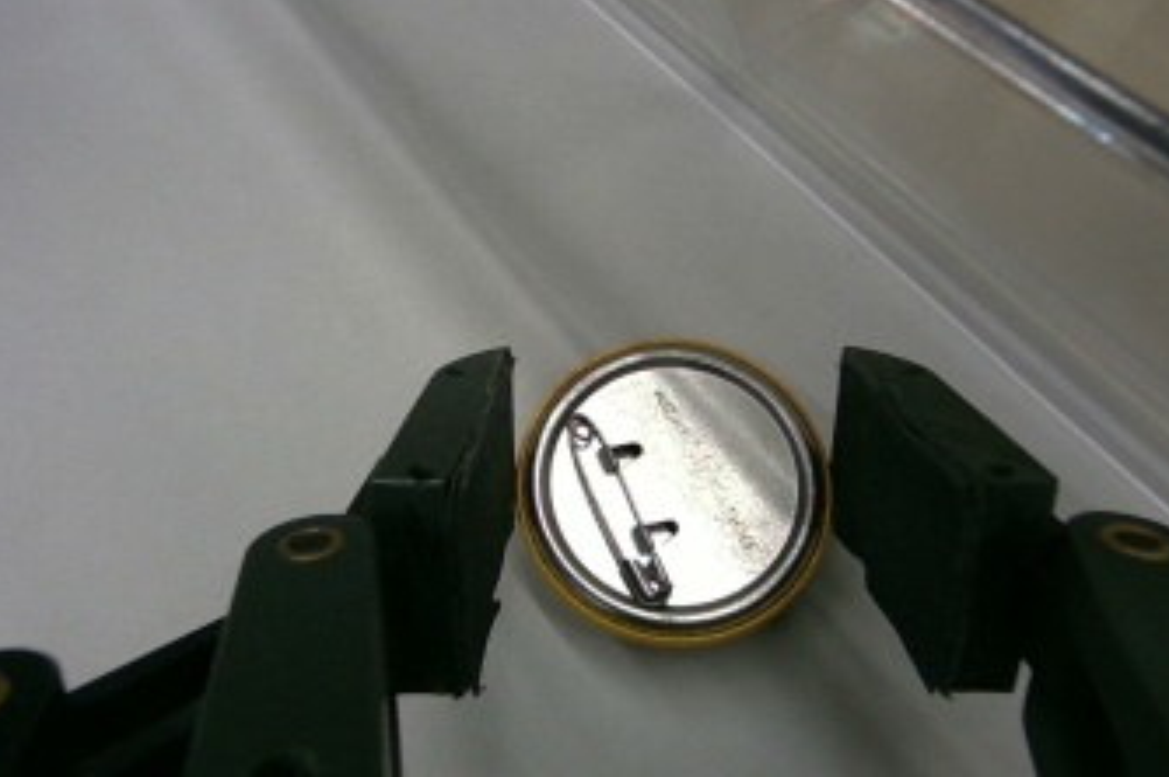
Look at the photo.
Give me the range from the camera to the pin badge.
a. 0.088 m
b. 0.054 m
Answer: a.
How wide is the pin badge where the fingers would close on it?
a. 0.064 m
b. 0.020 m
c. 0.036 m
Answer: c.
